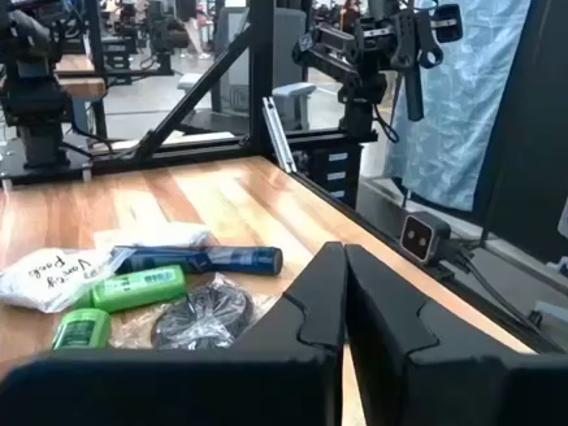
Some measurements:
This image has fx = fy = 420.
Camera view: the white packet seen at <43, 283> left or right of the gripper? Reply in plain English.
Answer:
Relative to the gripper, the white packet seen at <43, 283> is on the left.
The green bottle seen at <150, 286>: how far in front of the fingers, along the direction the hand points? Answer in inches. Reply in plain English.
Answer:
The green bottle seen at <150, 286> lies ahead of the gripper tips, along the gripper axis, by 9.4 inches.
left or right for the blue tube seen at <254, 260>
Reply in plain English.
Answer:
With respect to the fingers, the blue tube seen at <254, 260> is located on the left.
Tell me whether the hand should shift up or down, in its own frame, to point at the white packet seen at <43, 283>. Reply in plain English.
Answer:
To aim directly at the white packet seen at <43, 283>, the end effector must shift, in its own frame, down.
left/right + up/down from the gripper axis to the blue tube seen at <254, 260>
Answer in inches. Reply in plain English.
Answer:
The alignment correction needed for the blue tube seen at <254, 260> in the gripper frame is 2.5 inches left and 6.2 inches down.
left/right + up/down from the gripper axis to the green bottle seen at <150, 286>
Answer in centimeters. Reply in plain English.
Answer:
Aligning the claw with the green bottle seen at <150, 286> in the gripper's own frame takes 15.3 centimeters left and 15.5 centimeters down.
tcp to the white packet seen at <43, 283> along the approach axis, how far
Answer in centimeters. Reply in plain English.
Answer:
In the gripper's forward direction, the gap from the tips to the white packet seen at <43, 283> measures 23.2 centimeters.
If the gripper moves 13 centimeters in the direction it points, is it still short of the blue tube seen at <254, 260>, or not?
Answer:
Yes
